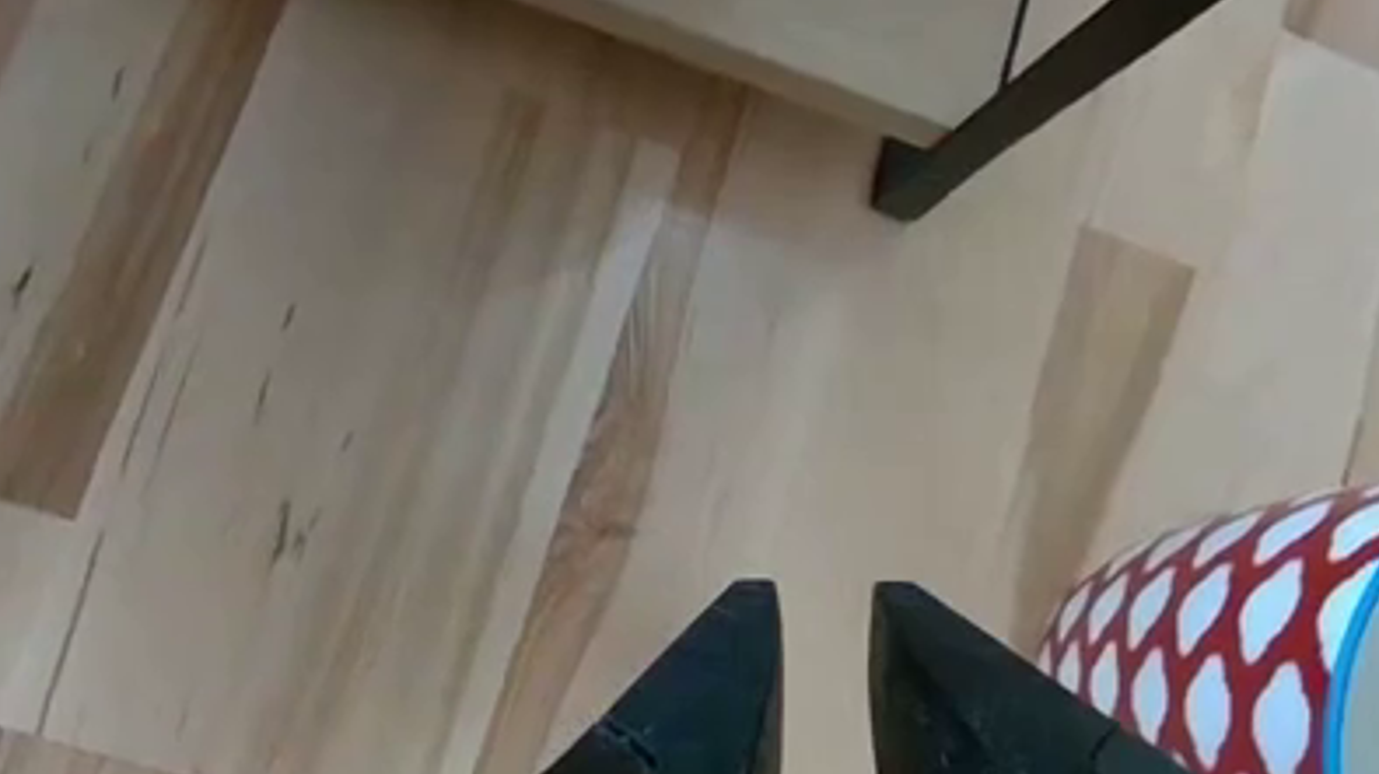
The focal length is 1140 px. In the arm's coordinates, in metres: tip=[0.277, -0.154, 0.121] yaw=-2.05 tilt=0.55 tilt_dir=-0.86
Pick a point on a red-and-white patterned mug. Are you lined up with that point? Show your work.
Red-and-white patterned mug: at (1219, 670)
Going straight down, the gripper lands at: (650, 627)
Gap right in the image ≈ 0.077 m
Gap up in the image ≈ -0.007 m
Image right, in the arm's axes = (cos(yaw), sin(yaw)) = (cos(-2.05), sin(-2.05)) = (-0.461, -0.887)
Image up, in the arm's axes = (-sin(yaw), cos(yaw)) = (0.887, -0.461)
Move = gap right * image right + gap up * image up = 0.077 * (-0.461, -0.887) + (-0.007) * (0.887, -0.461) = (-0.042, -0.065) m
Target = tip + move = (0.277, -0.154) + (-0.042, -0.065) = (0.235, -0.219) m
Distance to move = sqrt((-0.042)^2 + (-0.065)^2) = 0.077 m
Lined up (within 0.02 m)? 0.077 >= 0.02, so no
